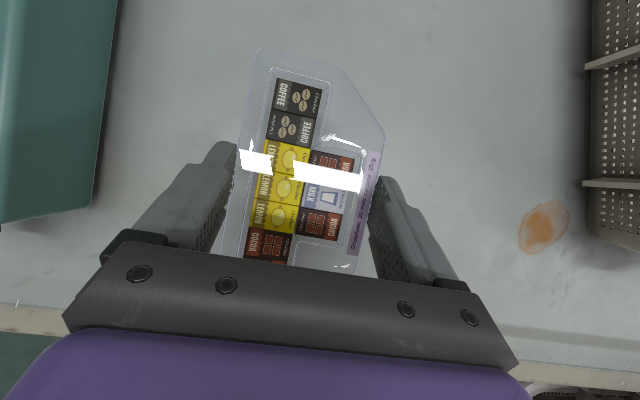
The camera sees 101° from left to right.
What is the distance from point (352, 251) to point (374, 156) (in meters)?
0.057

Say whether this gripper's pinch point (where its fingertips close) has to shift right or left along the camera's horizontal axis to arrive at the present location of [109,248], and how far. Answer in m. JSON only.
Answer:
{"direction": "left", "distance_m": 0.046}

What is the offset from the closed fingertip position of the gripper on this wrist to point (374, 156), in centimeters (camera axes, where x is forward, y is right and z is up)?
(-0.1, 3.9, 1.4)

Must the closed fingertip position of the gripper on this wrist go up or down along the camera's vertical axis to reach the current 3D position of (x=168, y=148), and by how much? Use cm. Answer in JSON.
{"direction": "up", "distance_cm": 3.0}

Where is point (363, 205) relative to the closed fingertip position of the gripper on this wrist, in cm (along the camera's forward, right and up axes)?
(0.2, 3.3, -1.4)

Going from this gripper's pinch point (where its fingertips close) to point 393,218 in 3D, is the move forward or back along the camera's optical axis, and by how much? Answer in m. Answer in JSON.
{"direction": "back", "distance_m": 0.034}

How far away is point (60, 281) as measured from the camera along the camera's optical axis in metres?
0.209

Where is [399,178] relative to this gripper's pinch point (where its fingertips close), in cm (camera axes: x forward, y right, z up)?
(8.3, 7.9, 0.8)

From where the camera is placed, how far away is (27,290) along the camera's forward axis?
20.6 centimetres

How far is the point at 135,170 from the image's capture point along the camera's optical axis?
207 mm

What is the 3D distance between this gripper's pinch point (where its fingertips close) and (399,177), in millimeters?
115

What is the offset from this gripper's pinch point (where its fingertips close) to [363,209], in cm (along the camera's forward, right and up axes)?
(0.2, 3.3, -1.7)

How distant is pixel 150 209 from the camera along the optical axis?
0.085m

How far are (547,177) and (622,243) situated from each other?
85 mm

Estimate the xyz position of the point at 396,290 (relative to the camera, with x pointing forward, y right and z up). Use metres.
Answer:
(0.070, 0.020, -0.024)

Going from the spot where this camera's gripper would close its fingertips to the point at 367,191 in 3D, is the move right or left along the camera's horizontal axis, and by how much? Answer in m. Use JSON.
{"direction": "right", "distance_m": 0.036}

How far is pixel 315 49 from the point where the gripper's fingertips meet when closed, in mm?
127

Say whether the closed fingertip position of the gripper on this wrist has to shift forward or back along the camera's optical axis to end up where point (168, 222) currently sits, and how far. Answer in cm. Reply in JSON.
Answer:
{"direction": "back", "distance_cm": 7.2}

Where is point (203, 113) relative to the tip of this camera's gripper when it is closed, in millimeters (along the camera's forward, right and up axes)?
(56, -84, 57)
